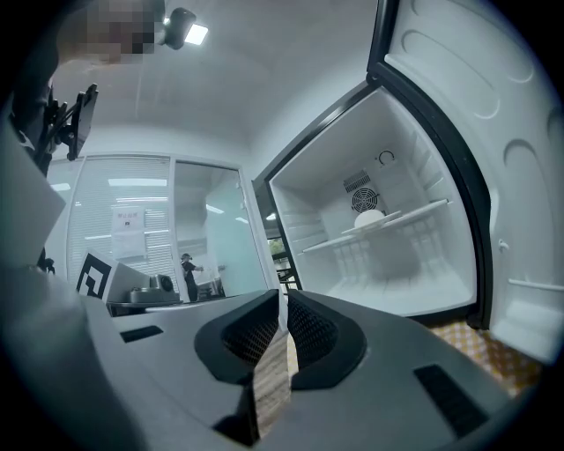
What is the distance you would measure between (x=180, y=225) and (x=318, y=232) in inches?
57.60

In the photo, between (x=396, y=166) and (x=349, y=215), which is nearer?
(x=396, y=166)

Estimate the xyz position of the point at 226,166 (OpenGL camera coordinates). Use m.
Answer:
(-0.771, 0.826, -1.702)

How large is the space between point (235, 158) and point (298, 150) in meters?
1.85

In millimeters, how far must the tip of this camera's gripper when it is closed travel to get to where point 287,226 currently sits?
278

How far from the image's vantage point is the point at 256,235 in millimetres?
1700

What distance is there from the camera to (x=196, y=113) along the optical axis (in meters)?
1.56

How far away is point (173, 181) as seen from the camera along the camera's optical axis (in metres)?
1.19

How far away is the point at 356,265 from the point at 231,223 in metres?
1.56

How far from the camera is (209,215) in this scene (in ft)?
5.01

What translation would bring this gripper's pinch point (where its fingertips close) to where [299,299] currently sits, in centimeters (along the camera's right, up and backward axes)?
(1.9, 0.1, 2.0)

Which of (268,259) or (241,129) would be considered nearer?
(268,259)

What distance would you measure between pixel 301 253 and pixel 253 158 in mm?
1971

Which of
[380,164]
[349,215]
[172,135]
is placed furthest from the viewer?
[172,135]

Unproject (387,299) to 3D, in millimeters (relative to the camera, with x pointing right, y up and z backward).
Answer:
(240, -171, -234)

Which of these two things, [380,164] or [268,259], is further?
[268,259]

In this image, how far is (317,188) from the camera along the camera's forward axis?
1.675ft

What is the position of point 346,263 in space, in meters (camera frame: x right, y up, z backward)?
(0.236, -0.142, -0.450)

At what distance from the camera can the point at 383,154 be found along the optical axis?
321mm

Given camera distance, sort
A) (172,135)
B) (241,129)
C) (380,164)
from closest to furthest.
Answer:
(380,164) → (172,135) → (241,129)

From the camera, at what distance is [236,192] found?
1.83 m

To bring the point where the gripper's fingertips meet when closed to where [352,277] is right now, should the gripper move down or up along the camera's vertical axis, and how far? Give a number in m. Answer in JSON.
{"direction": "down", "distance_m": 0.137}

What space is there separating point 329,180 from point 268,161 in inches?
57.02

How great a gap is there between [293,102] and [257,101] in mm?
895

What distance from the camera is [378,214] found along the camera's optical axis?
27.1 centimetres

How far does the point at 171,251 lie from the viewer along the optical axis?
1.02 metres

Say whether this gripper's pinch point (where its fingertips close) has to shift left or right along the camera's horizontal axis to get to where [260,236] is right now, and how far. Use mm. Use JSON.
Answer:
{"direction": "left", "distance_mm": 275}
